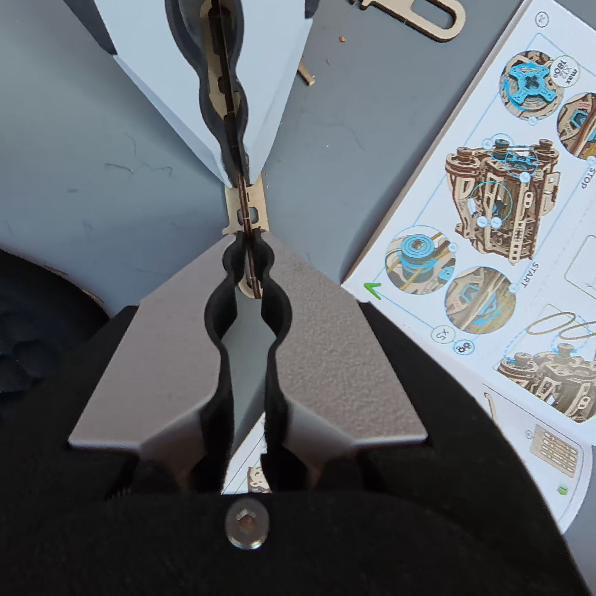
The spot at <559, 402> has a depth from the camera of 0.187 m.
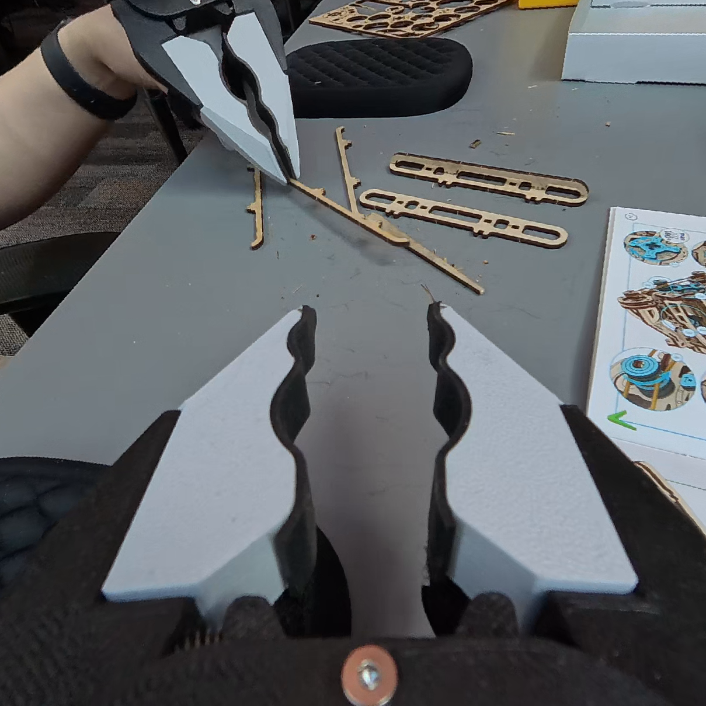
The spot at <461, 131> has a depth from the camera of 0.345 m.
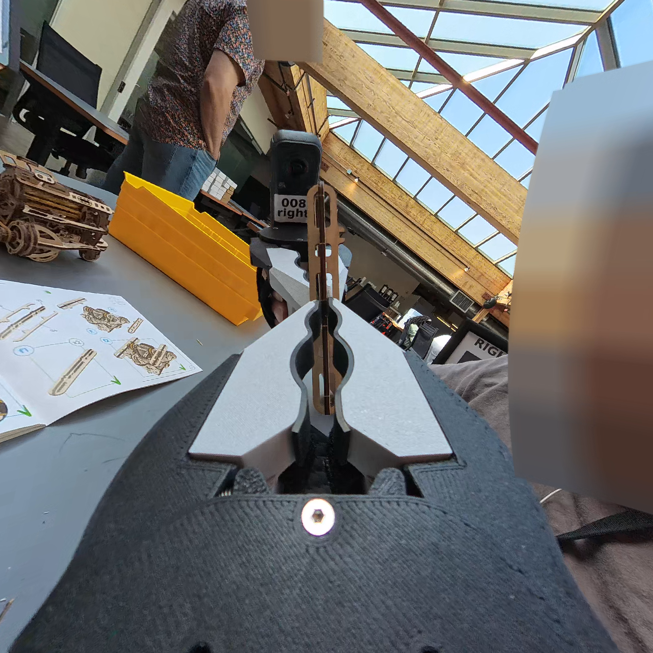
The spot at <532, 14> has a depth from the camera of 3.642 m.
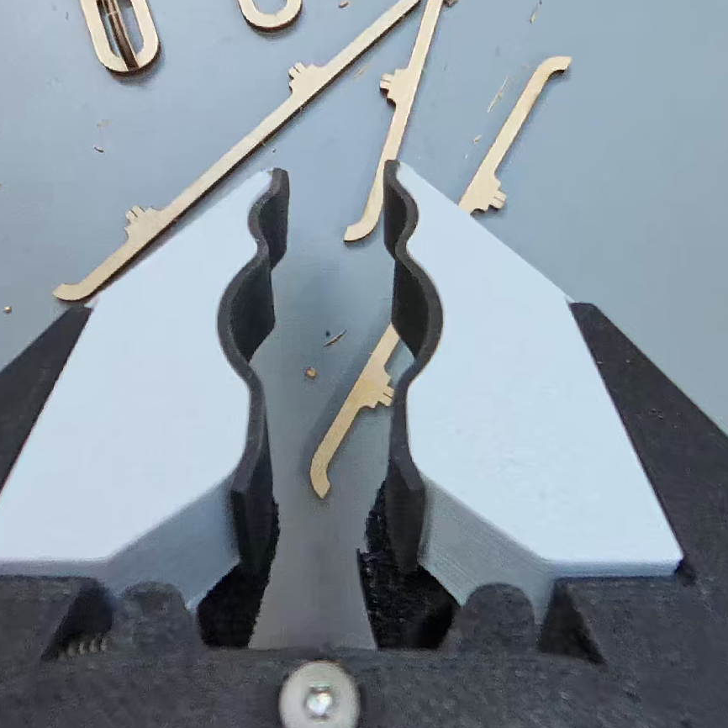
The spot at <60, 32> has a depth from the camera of 0.169 m.
